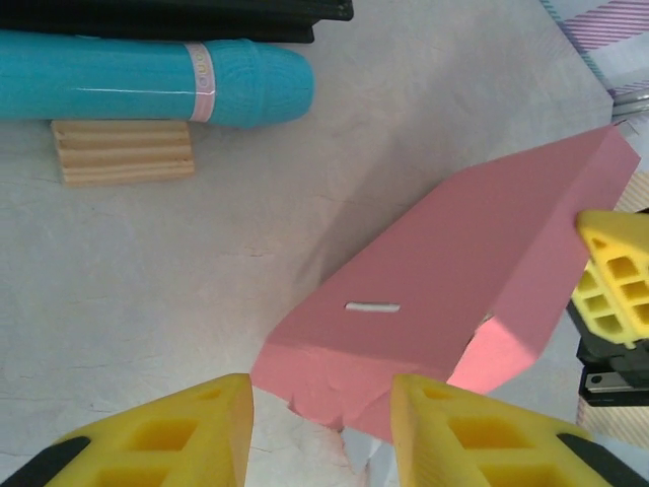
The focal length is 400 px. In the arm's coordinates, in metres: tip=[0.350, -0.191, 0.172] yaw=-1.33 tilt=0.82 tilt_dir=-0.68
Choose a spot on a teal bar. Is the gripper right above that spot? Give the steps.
Teal bar: at (100, 75)
Where the gripper would land: (133, 314)
Error right in the picture ≈ -0.022 m
Error up in the picture ≈ 0.106 m
Picture right, in the arm's axes = (cos(yaw), sin(yaw)) = (cos(-1.33), sin(-1.33)) = (0.238, -0.971)
Picture up, in the arm's axes = (-sin(yaw), cos(yaw)) = (0.971, 0.238)
Move = error right * picture right + error up * picture up = -0.022 * (0.238, -0.971) + 0.106 * (0.971, 0.238) = (0.098, 0.047) m
New position = tip + move = (0.350, -0.191) + (0.098, 0.047) = (0.448, -0.144) m
Length of the move = sqrt(0.098^2 + 0.047^2) = 0.109 m
Lined up (within 0.02 m)? 0.109 >= 0.02, so no
